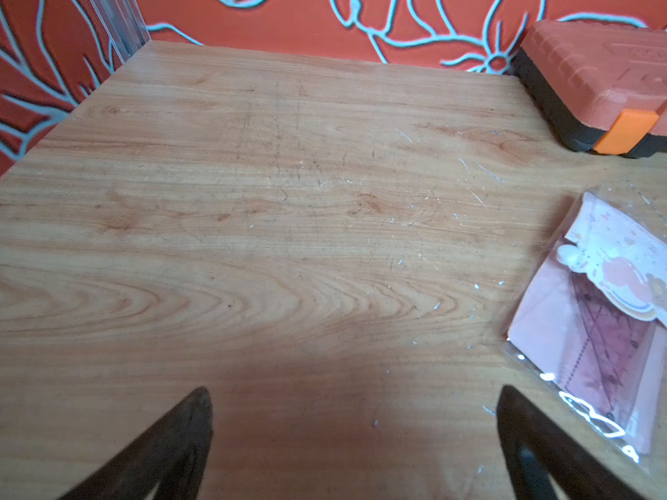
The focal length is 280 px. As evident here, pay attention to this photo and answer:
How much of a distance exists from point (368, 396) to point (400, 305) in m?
0.054

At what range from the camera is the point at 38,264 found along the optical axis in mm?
195

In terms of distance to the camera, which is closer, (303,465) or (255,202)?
(303,465)

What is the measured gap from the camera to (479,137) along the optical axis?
0.280m

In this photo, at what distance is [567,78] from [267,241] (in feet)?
1.082

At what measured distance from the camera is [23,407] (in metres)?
0.150

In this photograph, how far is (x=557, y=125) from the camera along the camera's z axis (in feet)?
0.900

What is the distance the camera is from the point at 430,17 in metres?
0.340

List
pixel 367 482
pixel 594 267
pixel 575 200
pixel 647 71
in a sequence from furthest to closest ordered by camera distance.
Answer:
pixel 647 71 > pixel 575 200 > pixel 594 267 > pixel 367 482

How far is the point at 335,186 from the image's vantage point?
0.778 feet

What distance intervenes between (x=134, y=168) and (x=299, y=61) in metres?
0.245

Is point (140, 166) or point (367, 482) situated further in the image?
point (140, 166)

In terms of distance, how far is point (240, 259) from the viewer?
0.645 ft

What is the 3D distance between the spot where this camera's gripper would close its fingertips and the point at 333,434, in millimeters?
58

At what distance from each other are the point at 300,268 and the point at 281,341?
1.86 inches

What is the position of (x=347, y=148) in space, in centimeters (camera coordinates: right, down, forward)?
(1.4, -9.1, 26.5)

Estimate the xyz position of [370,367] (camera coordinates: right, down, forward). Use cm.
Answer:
(2.1, 6.1, 15.8)

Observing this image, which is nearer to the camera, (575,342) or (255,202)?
(575,342)

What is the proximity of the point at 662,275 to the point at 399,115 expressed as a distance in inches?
9.89

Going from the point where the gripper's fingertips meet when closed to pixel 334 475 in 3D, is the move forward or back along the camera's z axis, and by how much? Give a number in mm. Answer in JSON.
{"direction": "forward", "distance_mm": 36}

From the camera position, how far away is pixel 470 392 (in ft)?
0.491

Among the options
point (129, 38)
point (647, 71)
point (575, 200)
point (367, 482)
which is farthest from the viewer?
point (129, 38)

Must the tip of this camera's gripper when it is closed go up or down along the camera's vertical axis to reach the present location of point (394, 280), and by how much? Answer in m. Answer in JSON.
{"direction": "up", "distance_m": 0.029}

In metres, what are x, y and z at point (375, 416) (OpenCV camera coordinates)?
(0.022, 0.079, 0.144)

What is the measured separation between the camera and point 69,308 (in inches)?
7.02

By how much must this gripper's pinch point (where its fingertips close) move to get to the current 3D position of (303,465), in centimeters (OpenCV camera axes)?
(-2.0, 4.6, 3.8)

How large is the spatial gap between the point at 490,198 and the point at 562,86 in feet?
0.521
